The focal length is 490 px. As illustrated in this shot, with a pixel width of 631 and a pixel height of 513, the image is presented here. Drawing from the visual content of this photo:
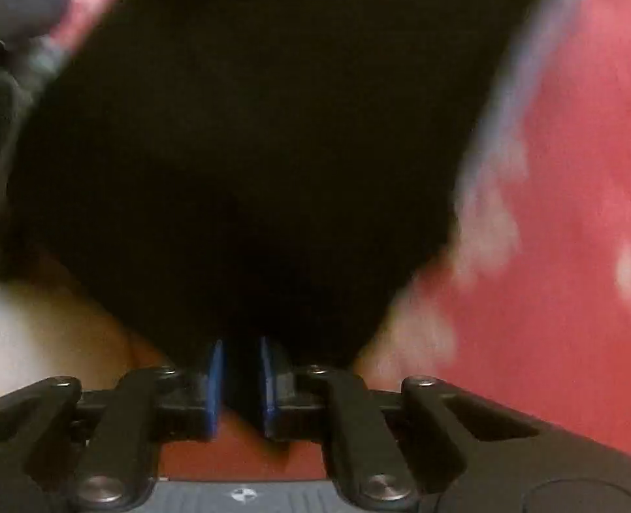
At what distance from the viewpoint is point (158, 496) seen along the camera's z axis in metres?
0.055

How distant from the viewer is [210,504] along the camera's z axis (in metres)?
0.055

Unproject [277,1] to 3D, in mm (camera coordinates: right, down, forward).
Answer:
(-12, -95, 163)

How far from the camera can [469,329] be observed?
0.571 ft

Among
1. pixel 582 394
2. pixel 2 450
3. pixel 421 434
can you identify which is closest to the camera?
pixel 2 450

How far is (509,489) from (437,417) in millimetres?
21

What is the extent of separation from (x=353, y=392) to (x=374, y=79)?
0.096 metres

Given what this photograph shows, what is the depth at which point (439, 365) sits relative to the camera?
0.174 meters

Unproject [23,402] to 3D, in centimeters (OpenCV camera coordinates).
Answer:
(-5.1, 2.7, 7.2)

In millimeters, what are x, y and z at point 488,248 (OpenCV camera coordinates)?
(67, -3, 180)

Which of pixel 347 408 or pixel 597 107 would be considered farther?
pixel 597 107

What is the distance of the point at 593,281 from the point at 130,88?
0.196 m

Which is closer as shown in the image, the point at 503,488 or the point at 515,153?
the point at 503,488

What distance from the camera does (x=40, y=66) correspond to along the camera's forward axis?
9.20 inches

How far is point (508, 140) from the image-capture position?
0.614 feet

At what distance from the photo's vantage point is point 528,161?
0.597 ft

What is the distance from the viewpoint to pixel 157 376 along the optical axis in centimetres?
9.0

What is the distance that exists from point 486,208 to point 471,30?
7.5cm

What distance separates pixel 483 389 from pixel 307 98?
0.390ft

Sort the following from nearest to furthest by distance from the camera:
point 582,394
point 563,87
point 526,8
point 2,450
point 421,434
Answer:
point 2,450
point 421,434
point 526,8
point 582,394
point 563,87

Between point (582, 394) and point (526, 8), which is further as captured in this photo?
point (582, 394)

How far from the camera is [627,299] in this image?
0.155m

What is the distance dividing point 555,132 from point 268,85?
12.0cm
